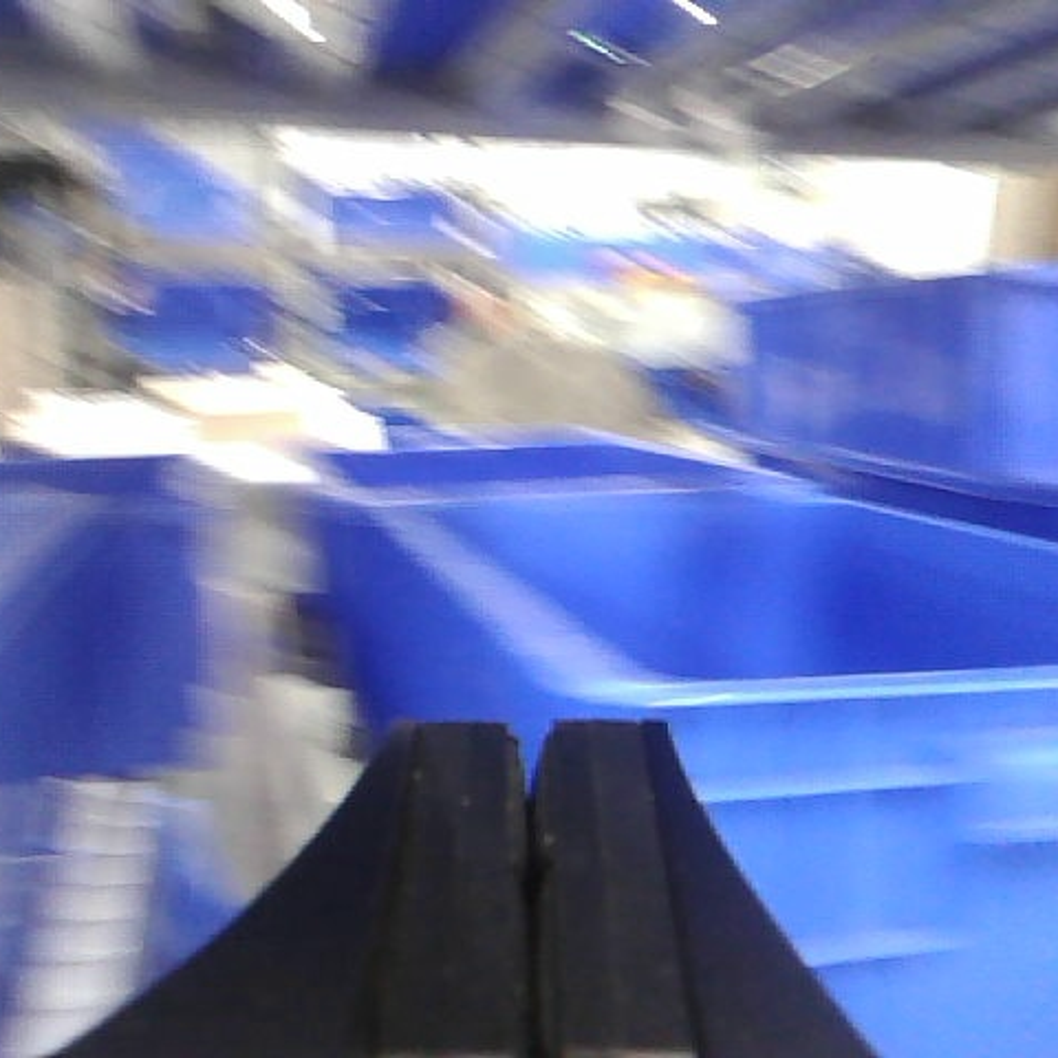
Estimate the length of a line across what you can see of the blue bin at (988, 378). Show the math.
Real size ≈ 14.6 cm
Opposite edges: (988, 274), (988, 479)
Size in the image = 479 - 274 = 205 px
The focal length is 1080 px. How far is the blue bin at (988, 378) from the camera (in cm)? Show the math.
Distance = focal length · real size / size in the image = 1080 · 14.6 / 205 = 76.9 cm
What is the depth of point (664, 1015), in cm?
7.1
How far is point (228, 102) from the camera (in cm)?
98.7
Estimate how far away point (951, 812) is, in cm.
29.3
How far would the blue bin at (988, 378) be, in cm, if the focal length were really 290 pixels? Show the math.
Distance = focal length · real size / size in the image = 290 · 14.6 / 205 = 20.7 cm
